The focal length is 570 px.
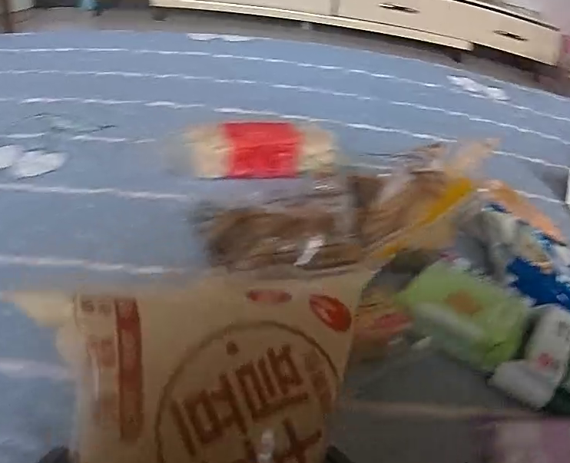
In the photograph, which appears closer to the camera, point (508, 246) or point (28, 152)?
point (508, 246)

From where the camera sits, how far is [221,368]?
117mm

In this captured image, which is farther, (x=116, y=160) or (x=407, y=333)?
(x=116, y=160)

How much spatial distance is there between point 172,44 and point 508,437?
455 mm

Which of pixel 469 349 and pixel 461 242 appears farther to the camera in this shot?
pixel 461 242

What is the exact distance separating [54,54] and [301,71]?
0.713 ft

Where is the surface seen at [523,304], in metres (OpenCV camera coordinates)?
(0.106, 0.028, 0.238)

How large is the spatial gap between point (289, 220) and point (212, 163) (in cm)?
7.5

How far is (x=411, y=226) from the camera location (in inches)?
9.80

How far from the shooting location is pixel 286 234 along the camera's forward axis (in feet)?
0.814

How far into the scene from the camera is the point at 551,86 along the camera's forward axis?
2.456 m

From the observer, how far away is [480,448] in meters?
0.188

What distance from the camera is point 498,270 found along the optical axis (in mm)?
261

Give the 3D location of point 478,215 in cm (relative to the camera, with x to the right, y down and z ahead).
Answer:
(10.0, -1.1, 28.7)

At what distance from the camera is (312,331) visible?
0.406 ft

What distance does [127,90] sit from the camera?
1.360 feet

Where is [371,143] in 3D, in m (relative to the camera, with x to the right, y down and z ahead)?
(0.059, -0.060, 0.387)

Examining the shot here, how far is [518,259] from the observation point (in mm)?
257

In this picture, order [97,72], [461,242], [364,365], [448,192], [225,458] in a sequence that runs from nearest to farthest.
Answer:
[225,458] < [364,365] < [448,192] < [461,242] < [97,72]

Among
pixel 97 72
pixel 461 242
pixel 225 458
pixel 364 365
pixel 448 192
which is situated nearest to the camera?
pixel 225 458

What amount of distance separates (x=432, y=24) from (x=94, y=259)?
2.506 m

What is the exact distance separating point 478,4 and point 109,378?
2696 millimetres

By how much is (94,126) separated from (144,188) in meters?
0.087
